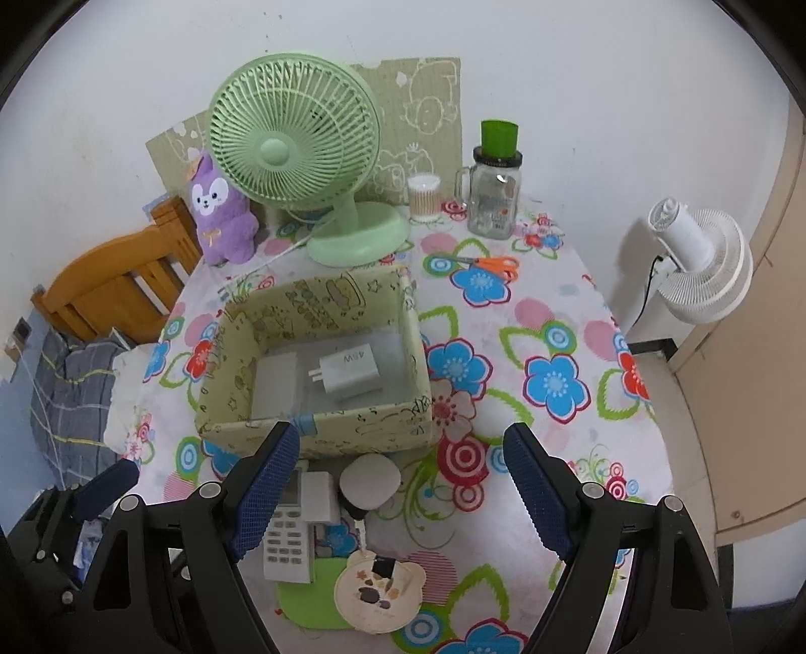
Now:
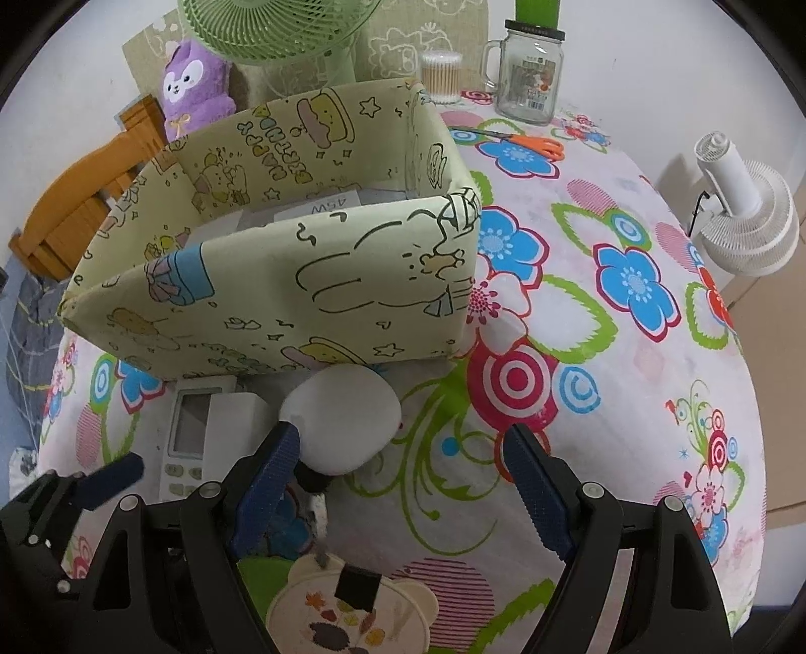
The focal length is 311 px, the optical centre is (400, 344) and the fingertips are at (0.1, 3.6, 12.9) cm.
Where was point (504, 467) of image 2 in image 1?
[457, 503]
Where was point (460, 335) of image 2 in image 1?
[430, 439]
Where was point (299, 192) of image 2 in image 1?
[329, 334]
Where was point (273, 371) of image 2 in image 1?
[330, 457]
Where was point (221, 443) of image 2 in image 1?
[312, 499]
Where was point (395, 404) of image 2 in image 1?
[397, 473]
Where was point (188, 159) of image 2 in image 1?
[249, 309]
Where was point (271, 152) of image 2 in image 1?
[310, 311]
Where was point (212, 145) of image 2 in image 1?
[267, 303]
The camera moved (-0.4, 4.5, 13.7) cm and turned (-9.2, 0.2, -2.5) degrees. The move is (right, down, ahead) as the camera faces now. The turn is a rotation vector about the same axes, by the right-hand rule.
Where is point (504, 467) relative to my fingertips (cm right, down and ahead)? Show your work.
In image 1: (457, 503)
Lens distortion: significant, but it mostly cancels in the depth
Without the rotation = (457, 503) rotated by (9.2, -0.2, 2.5) degrees = (447, 446)
Disparity in x = 447 − 504 = -57 px
Pixels from centre = 447 − 400 = 47 px
Depth = (focal length × move right − pixels from centre × move ahead) / disparity = (311 × (-0.4) − 47 × 13.7) / (-57) = (-124.4 − 643.9) / (-57) = -768.3 / (-57) = 13.5 cm
Right of the camera ≈ 5.0 cm
Down from the camera ≈ 5.9 cm
Offset = (right, down, depth) − fingertips = (5.0, 5.9, 13.5) − (0.1, 3.6, 12.9) = (4.9, 2.3, 0.6) cm
Would closing now pinch that exact spot? no
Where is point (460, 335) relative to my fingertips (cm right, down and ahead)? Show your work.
In image 1: (430, 439)
Lens distortion: too large to triangulate
Depth by eye ≈ 13.5 cm
Right of the camera = (x − centre x) × depth / focal length = (460 − 400) × 13.5 / 311 = 2.6 cm
Down from the camera = (y − centre y) × depth / focal length = (335 − 344) × 13.5 / 311 = -0.4 cm
Offset = (right, down, depth) − fingertips = (2.6, -0.4, 13.5) − (0.1, 3.6, 12.9) = (2.5, -4.0, 0.6) cm
Would closing now pinch that exact spot? no
